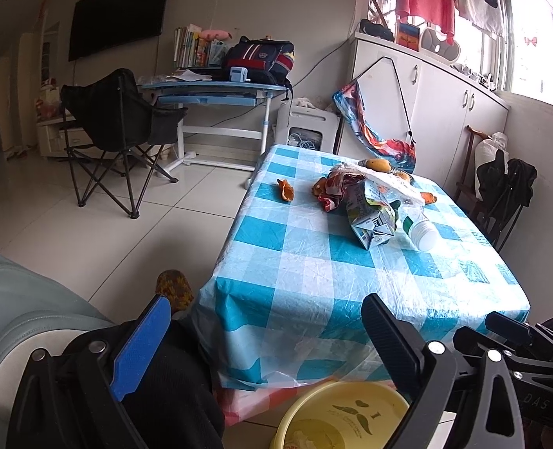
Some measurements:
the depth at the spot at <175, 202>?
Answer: Close to 1108 millimetres.
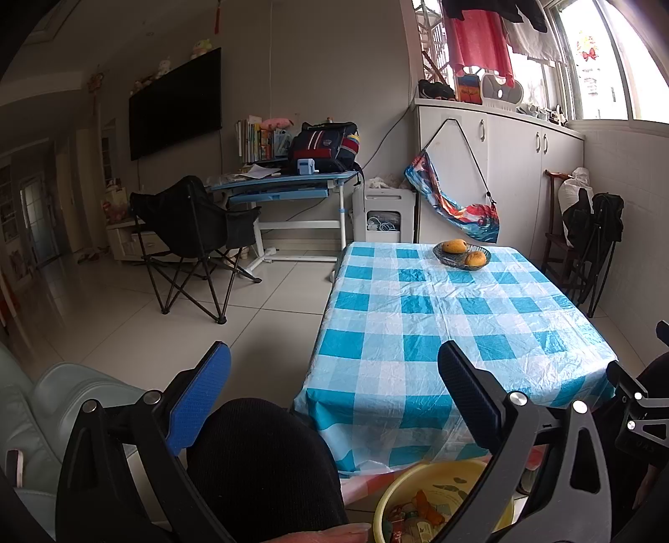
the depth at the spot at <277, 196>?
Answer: Close to 1240 millimetres.
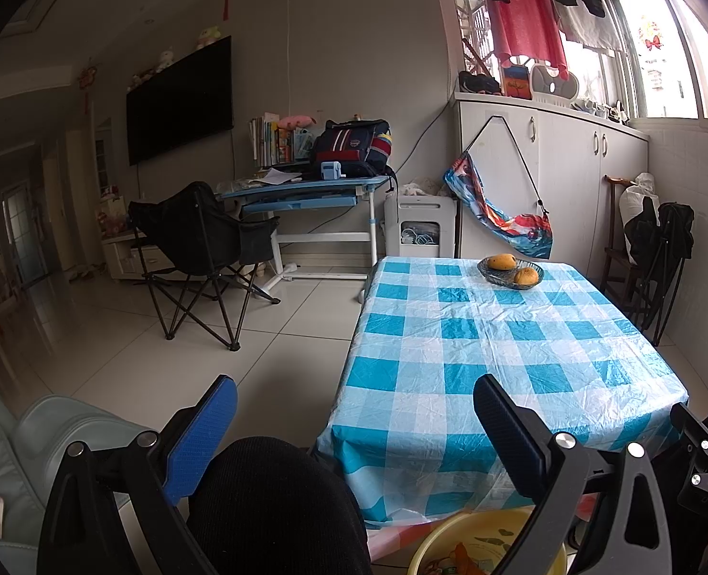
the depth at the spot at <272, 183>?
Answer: Close to 1252 millimetres.
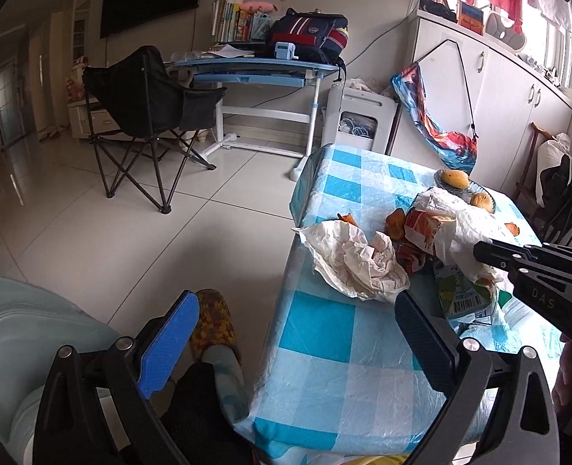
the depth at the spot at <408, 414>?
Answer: Close to 121 millimetres.
